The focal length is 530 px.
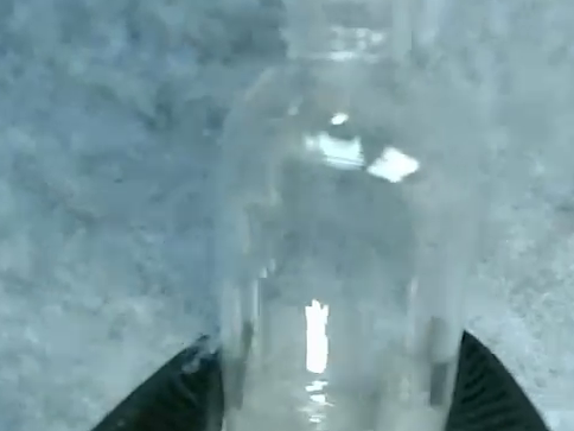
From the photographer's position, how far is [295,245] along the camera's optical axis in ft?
0.340

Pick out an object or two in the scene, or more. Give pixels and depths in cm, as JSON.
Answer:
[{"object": "bare bottle", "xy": [335, 229], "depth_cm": 10.2}]

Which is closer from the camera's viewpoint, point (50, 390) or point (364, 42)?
point (364, 42)

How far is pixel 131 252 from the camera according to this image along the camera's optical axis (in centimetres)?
11.6

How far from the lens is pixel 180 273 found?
0.117 meters

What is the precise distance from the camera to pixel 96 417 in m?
0.134

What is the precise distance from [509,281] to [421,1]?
0.059 metres

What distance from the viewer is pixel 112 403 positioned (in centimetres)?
13.2

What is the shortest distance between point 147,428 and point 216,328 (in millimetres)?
34

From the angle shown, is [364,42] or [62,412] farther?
[62,412]

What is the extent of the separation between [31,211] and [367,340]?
0.074m

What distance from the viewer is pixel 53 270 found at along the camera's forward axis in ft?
0.390

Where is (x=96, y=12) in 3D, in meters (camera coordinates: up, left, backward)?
(0.035, 0.033, -0.098)

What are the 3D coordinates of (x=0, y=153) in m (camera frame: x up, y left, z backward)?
(0.012, 0.056, -0.109)

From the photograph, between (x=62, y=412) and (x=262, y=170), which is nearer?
(x=262, y=170)

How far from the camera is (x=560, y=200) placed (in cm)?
10.3

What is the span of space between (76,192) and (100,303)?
0.086 feet

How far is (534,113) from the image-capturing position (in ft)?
0.319
